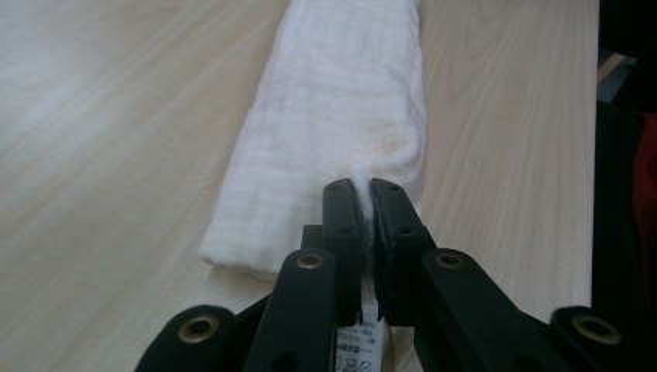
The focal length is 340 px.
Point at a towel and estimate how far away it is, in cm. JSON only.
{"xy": [333, 127], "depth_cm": 12.9}
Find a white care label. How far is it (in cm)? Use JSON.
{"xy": [358, 346], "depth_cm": 8.0}
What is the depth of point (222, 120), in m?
0.149
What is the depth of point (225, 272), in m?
0.098
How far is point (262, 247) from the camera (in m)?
0.093
